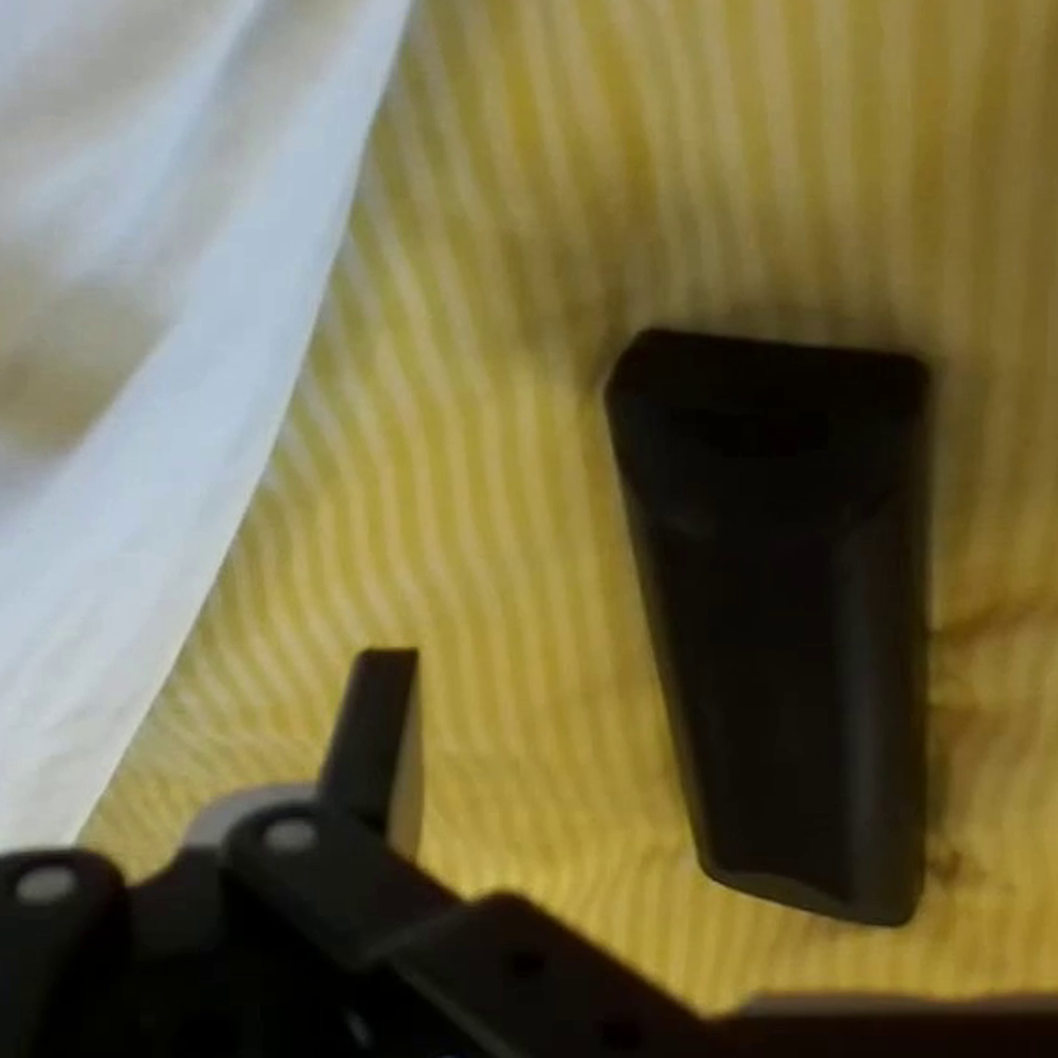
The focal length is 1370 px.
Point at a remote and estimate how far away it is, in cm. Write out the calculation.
Location: (778, 643)
Edge pixels: (651, 626), (929, 629)
Size in the image = sqrt((929 - 651)^2 + (629 - 626)^2) = 278 px
True size: about 5.2 cm
Depth = focal length * true size / size in the image = 1370 * 5.2 / 278 = 25.6 cm
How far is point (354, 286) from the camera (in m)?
0.24
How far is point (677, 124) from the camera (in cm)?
20.0
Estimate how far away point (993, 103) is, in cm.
18.5
